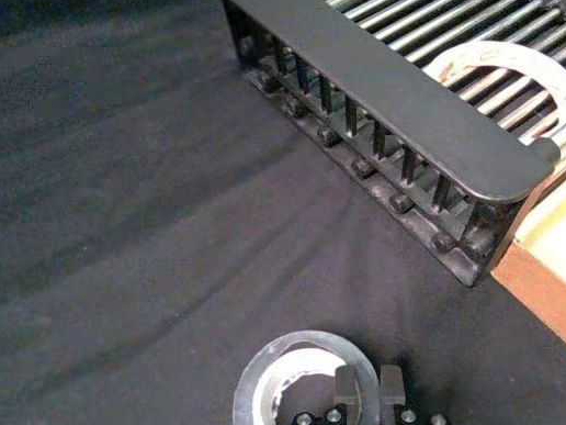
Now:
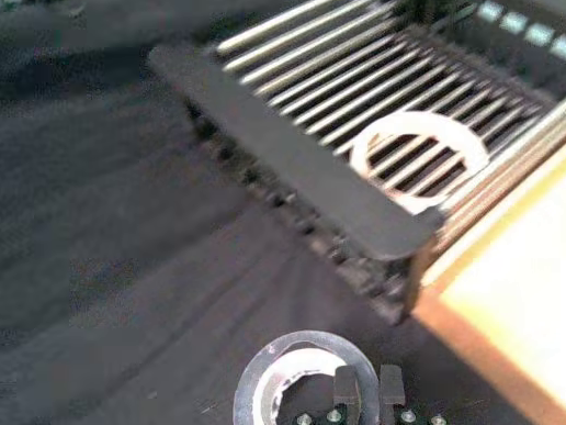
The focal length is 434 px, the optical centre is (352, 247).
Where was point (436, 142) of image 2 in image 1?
[518, 76]
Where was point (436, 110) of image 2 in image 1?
[517, 40]
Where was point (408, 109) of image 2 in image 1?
[486, 37]
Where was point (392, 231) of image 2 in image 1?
[499, 164]
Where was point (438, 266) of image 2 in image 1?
[532, 217]
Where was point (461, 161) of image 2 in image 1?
[549, 100]
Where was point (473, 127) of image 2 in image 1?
[561, 62]
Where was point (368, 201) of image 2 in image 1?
[464, 128]
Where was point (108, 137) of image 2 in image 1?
[140, 64]
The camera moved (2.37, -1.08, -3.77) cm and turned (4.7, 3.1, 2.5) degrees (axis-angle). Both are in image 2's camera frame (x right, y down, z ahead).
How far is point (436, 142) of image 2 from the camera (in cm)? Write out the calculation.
Same point in image 1: (518, 76)
Lens distortion: small
Corrected for the turn = (518, 76) rotated by (-4.7, -3.1, -2.5) degrees = (481, 112)
Disparity in x = 481 - 436 = 45 px
Pixels from centre = 481 - 352 = 129 px
Depth = (focal length * move right - pixels from centre * move ahead) / disparity = (434 * 2.37 - 129 * (-3.77)) / 45 = (1028.58 - (-486.33)) / 45 = 1514.91 / 45 = 33.7 cm
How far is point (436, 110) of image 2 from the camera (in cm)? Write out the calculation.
Same point in image 1: (517, 40)
Lens distortion: small
Corrected for the turn = (517, 40) rotated by (-4.7, -3.1, -2.5) degrees = (478, 79)
Disparity in x = 478 - 436 = 42 px
Pixels from centre = 478 - 352 = 126 px
Depth = (focal length * move right - pixels from centre * move ahead) / disparity = (434 * 2.37 - 126 * (-3.77)) / 42 = (1028.58 - (-475.02)) / 42 = 1503.6 / 42 = 35.8 cm
